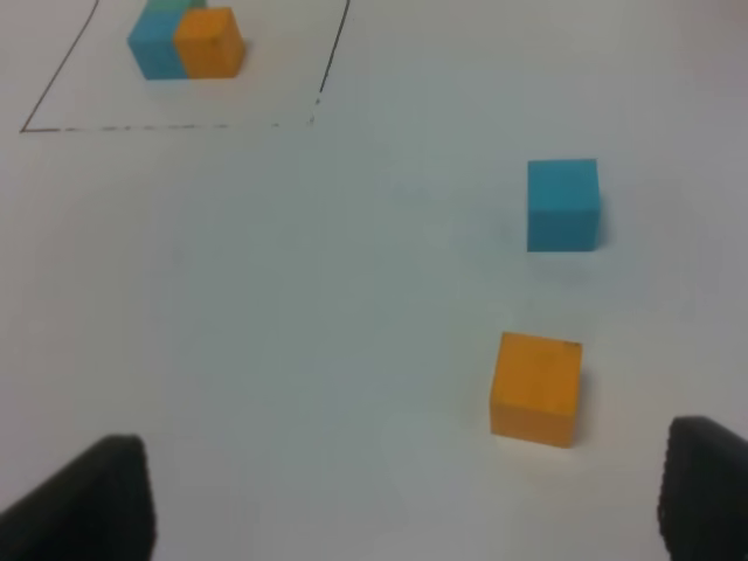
Which side edge of the image is the orange block at pixel x=535, y=380 not close to, right or left?
Answer:
left
Gripper shoves the orange block at pixel x=535, y=380 sideways, camera view: which way does it go, left or right?
Answer:
right
